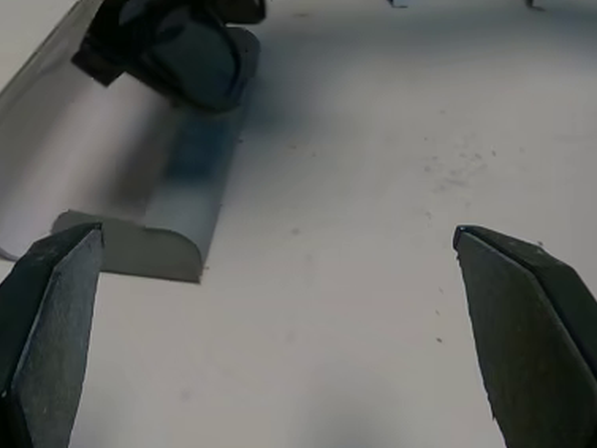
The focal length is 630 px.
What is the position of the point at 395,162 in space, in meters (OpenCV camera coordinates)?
(0.042, -0.027, 0.276)

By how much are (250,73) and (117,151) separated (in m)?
0.079

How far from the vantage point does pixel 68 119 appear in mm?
272

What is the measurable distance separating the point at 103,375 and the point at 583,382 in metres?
0.149

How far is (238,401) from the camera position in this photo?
0.621ft

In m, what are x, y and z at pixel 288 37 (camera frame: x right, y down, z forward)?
(-0.005, -0.110, 0.361)

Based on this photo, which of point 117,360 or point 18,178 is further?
point 18,178

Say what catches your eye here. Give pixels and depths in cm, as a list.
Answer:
- grey case (110,171): 25.8 cm

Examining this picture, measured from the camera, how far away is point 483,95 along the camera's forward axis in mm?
317

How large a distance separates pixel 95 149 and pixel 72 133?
0.64 inches

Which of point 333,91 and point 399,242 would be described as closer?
point 399,242

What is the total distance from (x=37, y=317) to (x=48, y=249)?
1.9 cm

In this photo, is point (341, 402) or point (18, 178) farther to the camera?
point (18, 178)

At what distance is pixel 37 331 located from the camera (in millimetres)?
82

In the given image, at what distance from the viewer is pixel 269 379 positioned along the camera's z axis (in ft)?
0.641

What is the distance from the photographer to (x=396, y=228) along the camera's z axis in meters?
0.246

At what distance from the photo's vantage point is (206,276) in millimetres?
225

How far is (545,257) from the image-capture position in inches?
4.15
